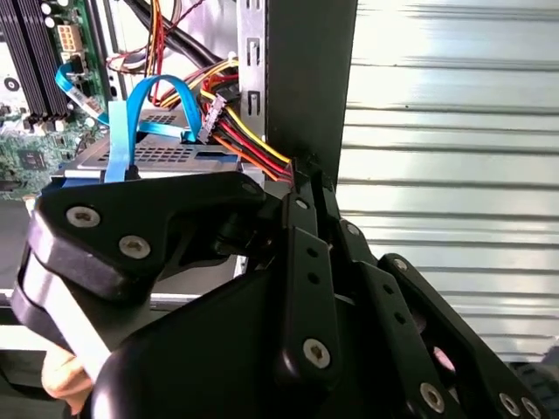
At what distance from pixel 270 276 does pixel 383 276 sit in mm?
34

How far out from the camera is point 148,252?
7.3cm

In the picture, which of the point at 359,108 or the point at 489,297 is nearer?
the point at 359,108

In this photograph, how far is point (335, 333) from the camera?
7.2cm

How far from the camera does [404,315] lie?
0.286ft

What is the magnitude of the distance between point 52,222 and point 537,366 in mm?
682

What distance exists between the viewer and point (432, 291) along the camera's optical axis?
0.361 feet

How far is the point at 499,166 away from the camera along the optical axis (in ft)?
1.18

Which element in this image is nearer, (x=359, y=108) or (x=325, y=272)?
(x=325, y=272)

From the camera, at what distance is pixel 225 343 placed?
0.221 feet

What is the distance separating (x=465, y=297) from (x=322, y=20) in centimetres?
44.0

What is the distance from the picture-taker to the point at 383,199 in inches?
15.14

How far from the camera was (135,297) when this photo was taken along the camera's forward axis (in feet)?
0.23

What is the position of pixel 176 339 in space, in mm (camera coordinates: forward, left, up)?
(64, 19, -24)

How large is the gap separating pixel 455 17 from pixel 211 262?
0.979ft

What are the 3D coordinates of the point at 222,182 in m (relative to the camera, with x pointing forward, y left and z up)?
(0.109, 0.018, 0.008)

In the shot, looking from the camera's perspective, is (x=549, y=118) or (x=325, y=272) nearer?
(x=325, y=272)
